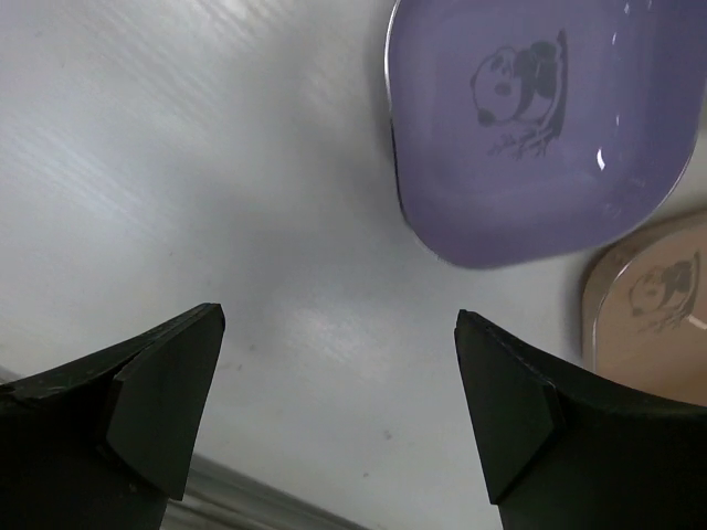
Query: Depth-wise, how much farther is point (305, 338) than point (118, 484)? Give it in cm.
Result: approx. 16.8 centimeters
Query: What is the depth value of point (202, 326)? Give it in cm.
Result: approx. 13.2 centimeters
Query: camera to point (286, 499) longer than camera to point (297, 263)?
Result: yes
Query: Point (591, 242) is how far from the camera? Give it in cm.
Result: approx. 22.3 centimeters
